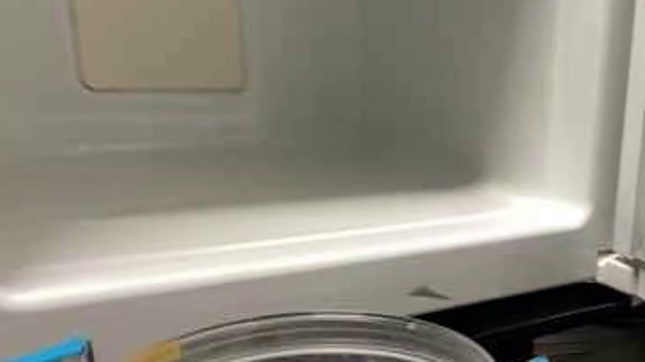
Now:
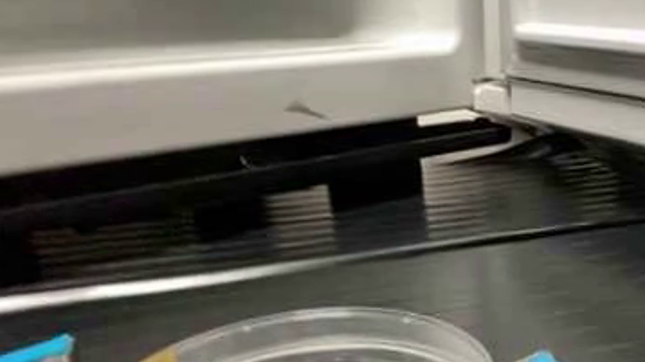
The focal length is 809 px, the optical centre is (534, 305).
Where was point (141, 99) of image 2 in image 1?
[272, 293]
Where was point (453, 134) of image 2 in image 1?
[570, 310]
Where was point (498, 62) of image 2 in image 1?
[628, 241]
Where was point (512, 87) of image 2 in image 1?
[641, 270]
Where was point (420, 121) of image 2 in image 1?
[541, 288]
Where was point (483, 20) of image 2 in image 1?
[616, 196]
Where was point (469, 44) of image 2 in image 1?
[598, 217]
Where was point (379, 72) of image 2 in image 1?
[506, 250]
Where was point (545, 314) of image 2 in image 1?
out of view
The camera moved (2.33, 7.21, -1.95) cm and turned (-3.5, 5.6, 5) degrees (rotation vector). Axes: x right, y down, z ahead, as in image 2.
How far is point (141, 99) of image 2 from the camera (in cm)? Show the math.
Match in image 1: (272, 293)
Lens distortion: small
With the camera's turn undone = (272, 293) rotated by (3.5, -5.6, -5) degrees = (179, 269)
Shift in y = 269 - 99 = 170 px
Pixels from centre = 269 - 305 = -36 px
Depth = (focal length * move down - pixels from centre * move ahead) / shift = (809 * 7.21 - (-36) * (-1.95)) / 170 = (5832.89 - 70.2) / 170 = 5762.69 / 170 = 33.9 cm
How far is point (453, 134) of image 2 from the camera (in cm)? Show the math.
Match in image 1: (570, 310)
Lens distortion: small
With the camera's turn undone = (570, 310) rotated by (3.5, -5.6, -5) degrees = (489, 261)
Shift in y = 261 - 134 = 127 px
Pixels from centre = 261 - 305 = -44 px
Depth = (focal length * move down - pixels from centre * move ahead) / shift = (809 * 7.21 - (-44) * (-1.95)) / 127 = (5832.89 - 85.8) / 127 = 5747.09 / 127 = 45.3 cm
